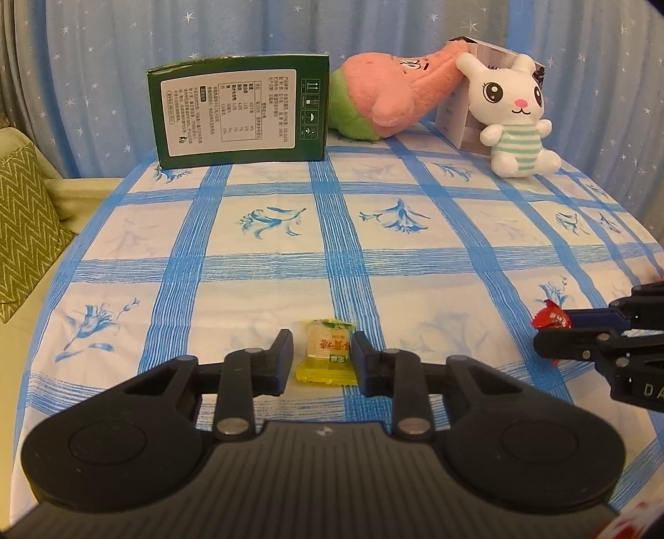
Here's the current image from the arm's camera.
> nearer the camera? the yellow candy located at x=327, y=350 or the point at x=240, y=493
That's the point at x=240, y=493.
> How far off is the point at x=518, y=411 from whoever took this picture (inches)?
Looks like 2in.
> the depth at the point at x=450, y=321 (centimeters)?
19cm from the camera.
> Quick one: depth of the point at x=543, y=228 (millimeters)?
280mm, roughly.
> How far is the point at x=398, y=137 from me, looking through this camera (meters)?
0.45m from the camera.
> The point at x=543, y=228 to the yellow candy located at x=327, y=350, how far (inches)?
My estimate is 11in.
